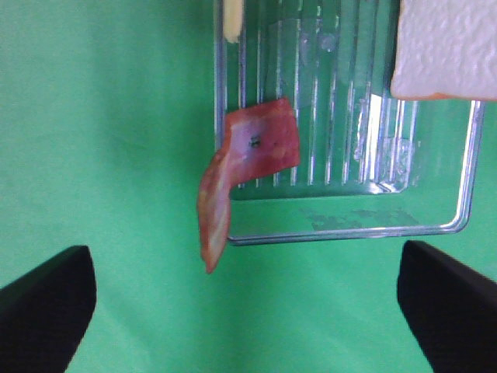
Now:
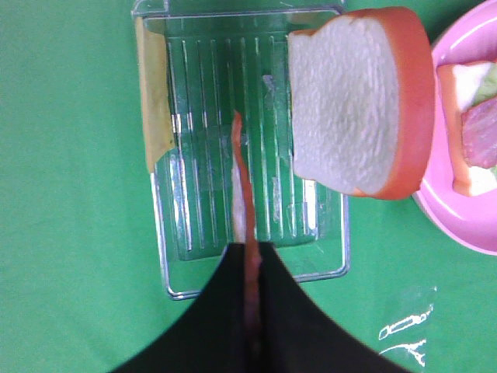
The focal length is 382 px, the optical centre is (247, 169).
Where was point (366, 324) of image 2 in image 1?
hidden
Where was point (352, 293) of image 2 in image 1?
hidden
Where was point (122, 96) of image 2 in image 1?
out of view
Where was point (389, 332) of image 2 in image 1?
hidden
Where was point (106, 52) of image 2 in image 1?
out of view
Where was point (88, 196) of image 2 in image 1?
[115, 103]
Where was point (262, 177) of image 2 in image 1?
[347, 98]
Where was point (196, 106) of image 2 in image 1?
out of view
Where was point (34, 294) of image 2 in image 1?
[37, 231]
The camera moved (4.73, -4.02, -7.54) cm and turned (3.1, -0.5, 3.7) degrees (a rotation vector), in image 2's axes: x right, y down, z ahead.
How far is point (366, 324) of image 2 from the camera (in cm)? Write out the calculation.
Same point in image 1: hidden, so can't triangulate
Depth by eye ≈ 34.9 cm
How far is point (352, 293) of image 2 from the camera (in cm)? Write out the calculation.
Same point in image 1: hidden, so can't triangulate
Depth by eye ≈ 34.1 cm
